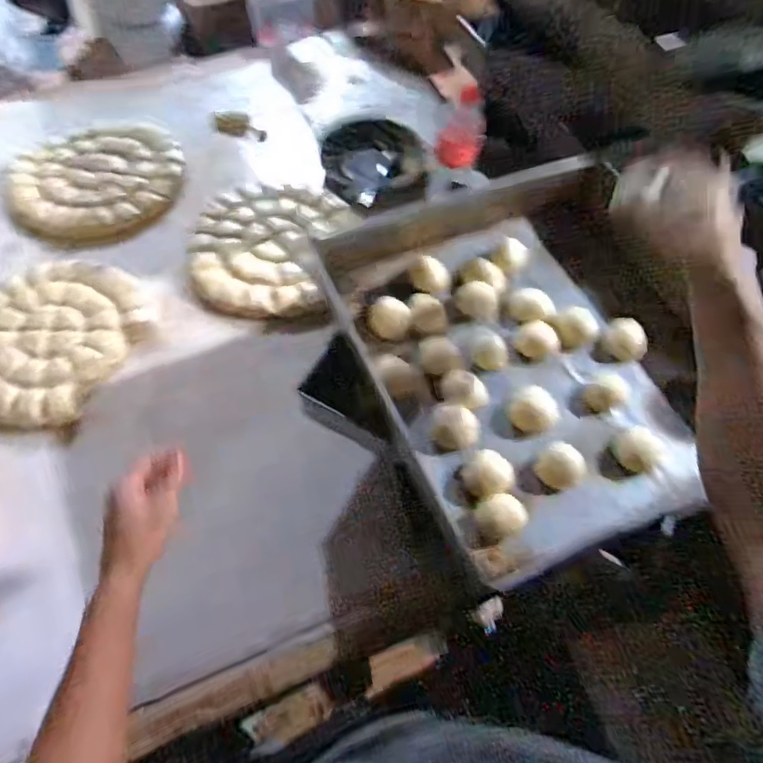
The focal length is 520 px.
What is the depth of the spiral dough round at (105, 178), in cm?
93.3
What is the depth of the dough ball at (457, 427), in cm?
55.1
